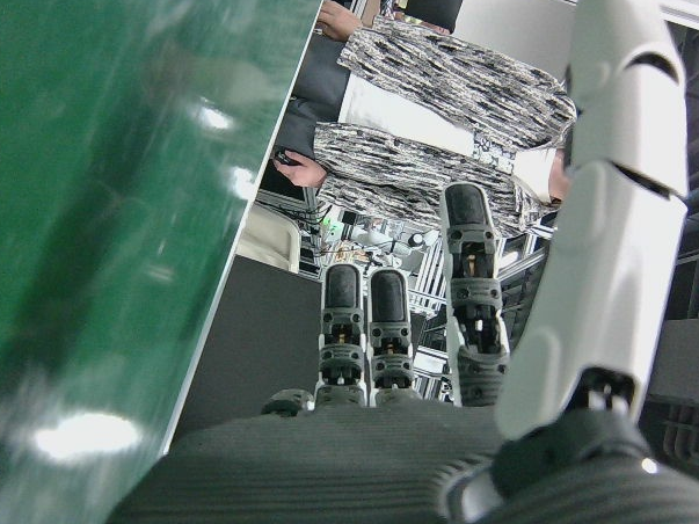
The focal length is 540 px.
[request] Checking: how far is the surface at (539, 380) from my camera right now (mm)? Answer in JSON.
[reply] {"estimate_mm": 77}
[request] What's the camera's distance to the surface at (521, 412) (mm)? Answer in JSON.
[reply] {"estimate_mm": 79}
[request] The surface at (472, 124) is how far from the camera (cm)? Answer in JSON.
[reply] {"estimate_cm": 131.8}
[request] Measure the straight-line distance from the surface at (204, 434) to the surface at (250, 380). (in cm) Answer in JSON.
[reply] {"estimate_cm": 47.5}
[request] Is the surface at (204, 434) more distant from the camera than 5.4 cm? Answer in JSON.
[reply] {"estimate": true}
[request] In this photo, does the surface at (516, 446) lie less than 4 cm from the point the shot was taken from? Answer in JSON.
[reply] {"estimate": false}
